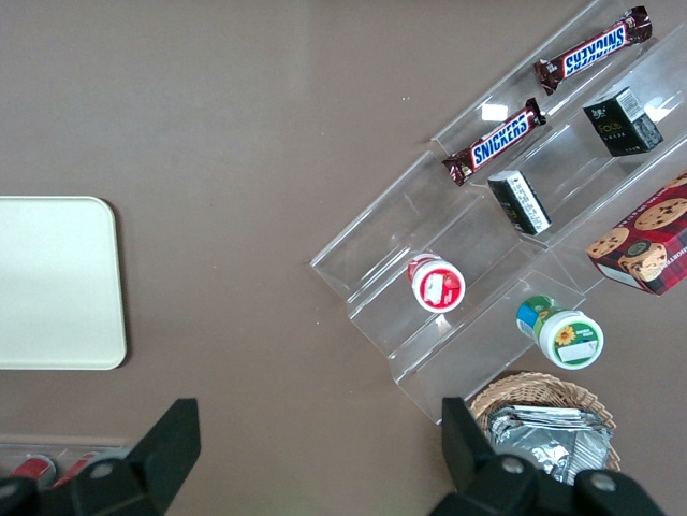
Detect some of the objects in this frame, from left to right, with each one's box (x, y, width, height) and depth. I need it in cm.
- clear plastic organizer: [311, 1, 376, 419]; 55.6 cm
- white red jar: [407, 253, 59, 60]; 40.9 cm
- brown candy bar: [442, 98, 104, 88]; 52.7 cm
- wicker basket: [470, 373, 150, 98]; 62.0 cm
- small black box: [487, 170, 64, 65]; 43.5 cm
- white green bottle: [516, 296, 88, 74]; 37.6 cm

